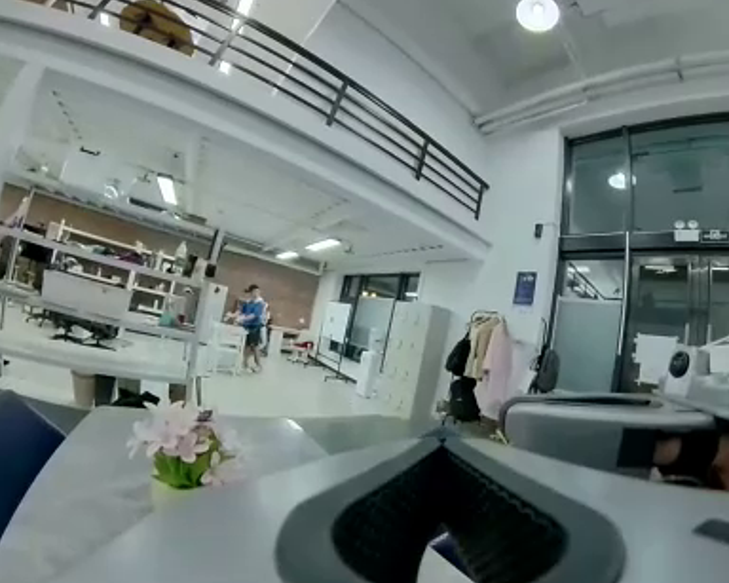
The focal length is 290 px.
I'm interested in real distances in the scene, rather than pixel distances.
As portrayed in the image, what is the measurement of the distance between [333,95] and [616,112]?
3763 mm

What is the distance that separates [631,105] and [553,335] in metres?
3.49

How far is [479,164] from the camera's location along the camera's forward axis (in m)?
4.38

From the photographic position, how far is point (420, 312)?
4.37m

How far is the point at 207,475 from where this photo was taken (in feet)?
1.27

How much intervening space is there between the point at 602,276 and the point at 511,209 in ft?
5.54

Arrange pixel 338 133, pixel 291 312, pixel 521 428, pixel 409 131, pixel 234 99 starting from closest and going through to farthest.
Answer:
pixel 521 428 < pixel 234 99 < pixel 338 133 < pixel 409 131 < pixel 291 312

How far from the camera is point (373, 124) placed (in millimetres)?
3308

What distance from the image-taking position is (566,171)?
3.53 metres

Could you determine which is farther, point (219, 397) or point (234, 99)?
point (219, 397)

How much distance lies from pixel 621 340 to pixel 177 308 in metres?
4.61

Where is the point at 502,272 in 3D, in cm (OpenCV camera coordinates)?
(193.2, -28.8, 375.7)

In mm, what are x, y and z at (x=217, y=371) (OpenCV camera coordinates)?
(-2570, 1326, 4828)

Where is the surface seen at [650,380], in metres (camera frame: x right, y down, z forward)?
(3.059, 0.989, 2.072)

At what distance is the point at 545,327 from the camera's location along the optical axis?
305.2 centimetres

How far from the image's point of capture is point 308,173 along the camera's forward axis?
2.80 metres

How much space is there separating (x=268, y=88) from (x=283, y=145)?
73.4 centimetres

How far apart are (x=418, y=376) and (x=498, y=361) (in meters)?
1.32

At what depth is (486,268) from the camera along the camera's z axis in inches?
157.49

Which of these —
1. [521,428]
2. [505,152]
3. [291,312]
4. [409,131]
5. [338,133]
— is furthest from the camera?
[291,312]

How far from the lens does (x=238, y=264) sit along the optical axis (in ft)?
20.05

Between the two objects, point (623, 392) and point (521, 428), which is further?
point (623, 392)

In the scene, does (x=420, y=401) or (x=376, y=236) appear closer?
(x=420, y=401)
